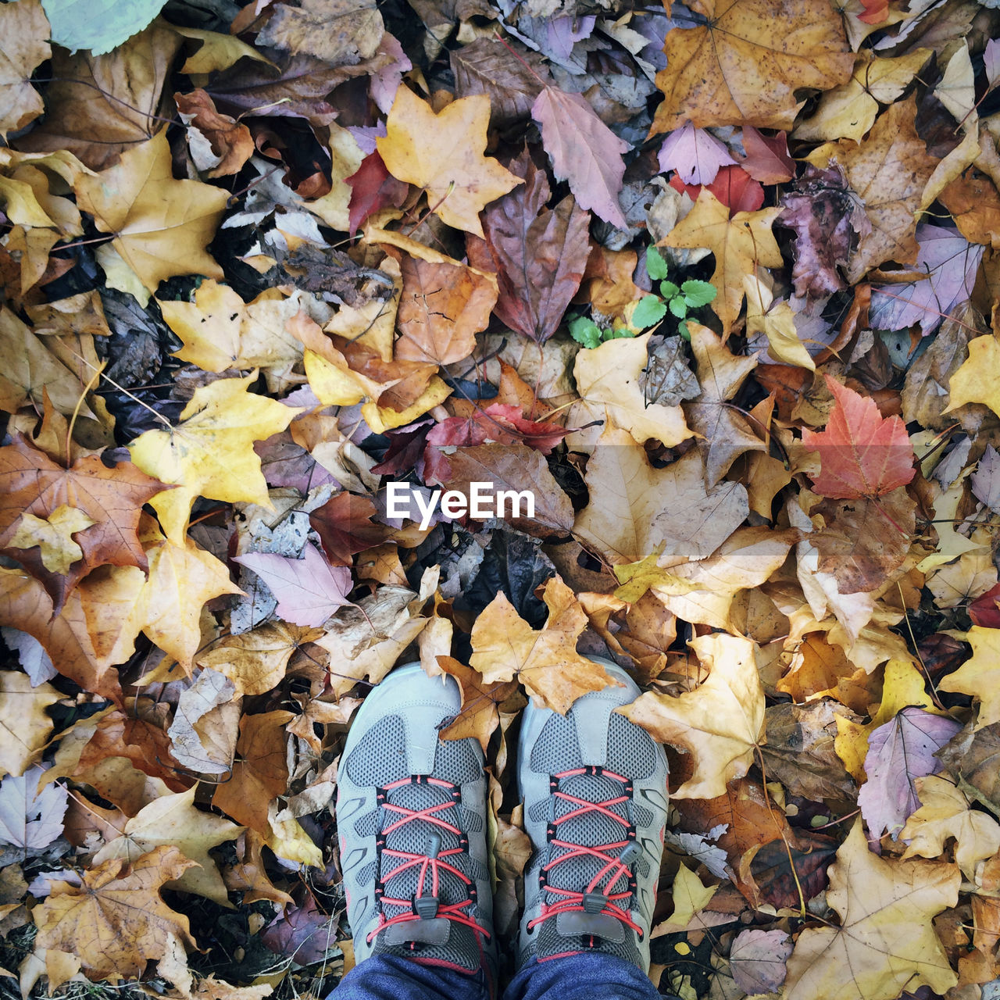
What is the distance between the camera and the pair of hiking shoes? Tell me briefly.
56.3 cm from the camera.
How far does the yellow maple leaf @ (710, 716) lie from the point of view of this shot? Answer in a sentence.
It's roughly 52.7 cm from the lens.
Tell me the distance from the camera to the gray hiking shoe @ (590, 828). Answer in a sentence.
Its depth is about 56.3 cm.
The yellow maple leaf @ (710, 716) and the pair of hiking shoes @ (450, 823): distance? Tell me briefly.
20.0 cm
Along the viewing direction, how far away is the surface at (931, 384)? Tell me briefly.
Somewhere near 54.0 cm.
Let me know whether the surface at (734, 669) is farther from the camera than 30 cm. (Y/N)
Y.
How much distance lies between the red shoelace @ (594, 850) and the gray hiking shoe @ (590, 828), point to point? Tell me briefly.
1.5 cm
